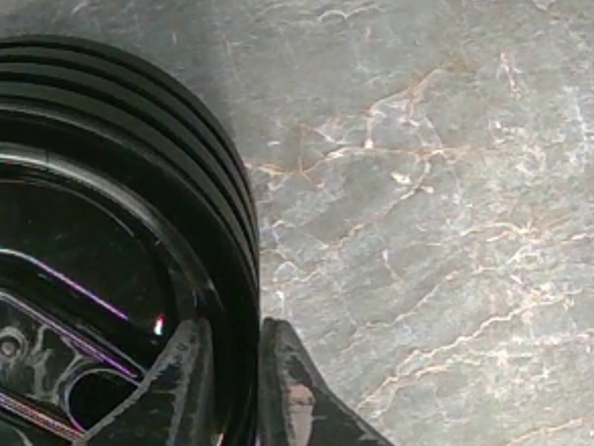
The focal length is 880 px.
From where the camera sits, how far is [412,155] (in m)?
0.21

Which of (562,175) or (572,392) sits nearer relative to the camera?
(562,175)

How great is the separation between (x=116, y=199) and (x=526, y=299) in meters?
0.12

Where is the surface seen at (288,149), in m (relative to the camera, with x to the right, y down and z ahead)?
(-0.002, -0.017, 0.206)

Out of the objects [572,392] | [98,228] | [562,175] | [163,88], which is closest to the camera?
[98,228]

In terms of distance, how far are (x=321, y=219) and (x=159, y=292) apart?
0.07 m

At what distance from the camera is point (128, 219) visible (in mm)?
143

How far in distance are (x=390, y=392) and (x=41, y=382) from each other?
0.10m

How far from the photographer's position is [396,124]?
205 millimetres

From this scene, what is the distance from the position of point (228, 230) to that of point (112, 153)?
2.5cm

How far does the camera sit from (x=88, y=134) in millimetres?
136

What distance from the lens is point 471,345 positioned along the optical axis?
0.23 metres

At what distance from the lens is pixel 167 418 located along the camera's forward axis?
0.323ft

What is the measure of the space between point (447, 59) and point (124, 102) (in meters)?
0.08

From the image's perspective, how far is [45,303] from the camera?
0.15 meters

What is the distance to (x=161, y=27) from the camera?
0.20 m

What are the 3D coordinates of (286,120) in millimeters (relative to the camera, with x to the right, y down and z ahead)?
(-3, -24, 204)

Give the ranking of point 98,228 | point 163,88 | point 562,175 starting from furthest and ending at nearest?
point 562,175
point 163,88
point 98,228

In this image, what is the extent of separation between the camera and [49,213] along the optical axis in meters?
0.15

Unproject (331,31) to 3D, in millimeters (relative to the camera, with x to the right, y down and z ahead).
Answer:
(7, -43, 197)

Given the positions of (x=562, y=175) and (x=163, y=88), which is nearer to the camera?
(x=163, y=88)

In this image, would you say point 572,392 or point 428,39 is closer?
point 428,39

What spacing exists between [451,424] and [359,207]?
0.07m
